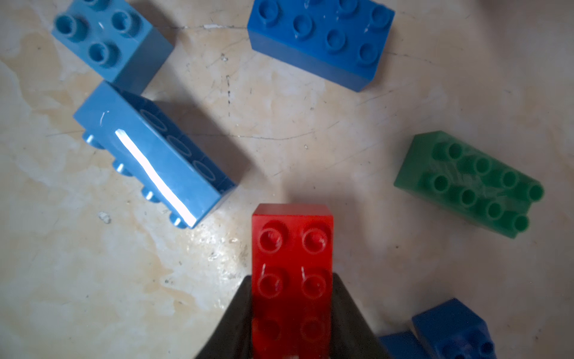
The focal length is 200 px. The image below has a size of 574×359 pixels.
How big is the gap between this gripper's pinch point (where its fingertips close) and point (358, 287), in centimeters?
5.4

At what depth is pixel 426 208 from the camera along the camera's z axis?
0.407 feet

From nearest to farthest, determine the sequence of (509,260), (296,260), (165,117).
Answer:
(296,260) → (165,117) → (509,260)

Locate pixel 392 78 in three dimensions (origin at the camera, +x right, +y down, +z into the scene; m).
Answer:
(0.061, -0.053, 0.117)

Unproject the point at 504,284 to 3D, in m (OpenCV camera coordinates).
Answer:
(0.141, 0.065, 0.131)

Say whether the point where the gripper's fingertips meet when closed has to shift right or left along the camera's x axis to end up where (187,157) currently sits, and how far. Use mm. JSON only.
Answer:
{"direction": "left", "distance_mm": 49}

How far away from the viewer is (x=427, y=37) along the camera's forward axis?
4.60 inches

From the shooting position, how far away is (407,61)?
0.384 ft

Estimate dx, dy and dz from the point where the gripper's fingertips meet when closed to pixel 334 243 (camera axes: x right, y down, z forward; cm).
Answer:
(2.8, -1.3, 2.7)

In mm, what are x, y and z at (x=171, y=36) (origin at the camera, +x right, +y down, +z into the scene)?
(-64, -71, 109)

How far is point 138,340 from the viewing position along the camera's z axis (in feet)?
0.39

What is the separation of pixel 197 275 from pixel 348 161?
4.31 inches

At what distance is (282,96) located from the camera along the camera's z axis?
0.376 feet

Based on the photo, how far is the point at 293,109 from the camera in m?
0.12

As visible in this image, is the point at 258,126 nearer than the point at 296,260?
No

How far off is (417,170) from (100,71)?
160mm

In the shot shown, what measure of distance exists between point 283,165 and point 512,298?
0.561 ft

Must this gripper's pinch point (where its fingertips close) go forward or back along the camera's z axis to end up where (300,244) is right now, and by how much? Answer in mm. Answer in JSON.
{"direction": "back", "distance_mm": 18}

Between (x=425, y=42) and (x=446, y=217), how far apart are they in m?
0.10

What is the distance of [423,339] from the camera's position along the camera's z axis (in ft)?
0.40

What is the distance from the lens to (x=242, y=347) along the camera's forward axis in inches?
2.71

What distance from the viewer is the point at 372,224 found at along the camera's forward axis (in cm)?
12.3

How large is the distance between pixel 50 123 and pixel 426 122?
0.697ft

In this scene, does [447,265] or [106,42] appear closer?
[106,42]

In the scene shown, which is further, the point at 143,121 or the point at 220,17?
the point at 220,17

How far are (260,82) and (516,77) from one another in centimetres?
15.4

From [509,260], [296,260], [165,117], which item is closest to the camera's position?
[296,260]
